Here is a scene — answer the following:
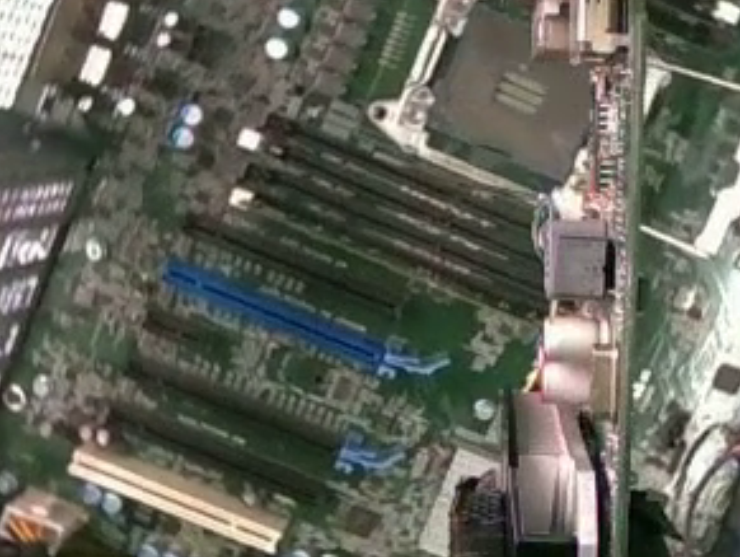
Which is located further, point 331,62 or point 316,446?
point 316,446

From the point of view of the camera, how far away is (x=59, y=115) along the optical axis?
393mm

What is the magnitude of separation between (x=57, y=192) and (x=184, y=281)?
5.6 cm

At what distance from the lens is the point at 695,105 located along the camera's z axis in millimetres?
374

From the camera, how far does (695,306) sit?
0.385 metres

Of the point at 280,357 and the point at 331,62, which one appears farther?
the point at 280,357

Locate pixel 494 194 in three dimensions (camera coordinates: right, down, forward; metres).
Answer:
(0.049, -0.033, 0.387)

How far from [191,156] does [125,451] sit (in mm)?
120

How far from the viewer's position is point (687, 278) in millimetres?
385

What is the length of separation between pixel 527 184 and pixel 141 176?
0.495 ft

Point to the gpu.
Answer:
(591, 235)

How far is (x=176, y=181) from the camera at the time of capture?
403mm

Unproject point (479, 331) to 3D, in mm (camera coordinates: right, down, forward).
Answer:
(44, 21, 396)

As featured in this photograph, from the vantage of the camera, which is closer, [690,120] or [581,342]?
[581,342]

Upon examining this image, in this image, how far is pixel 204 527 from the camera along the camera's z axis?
41.6 cm

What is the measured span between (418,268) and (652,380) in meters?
0.104

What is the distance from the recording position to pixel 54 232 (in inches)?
15.70

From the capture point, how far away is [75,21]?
380 mm
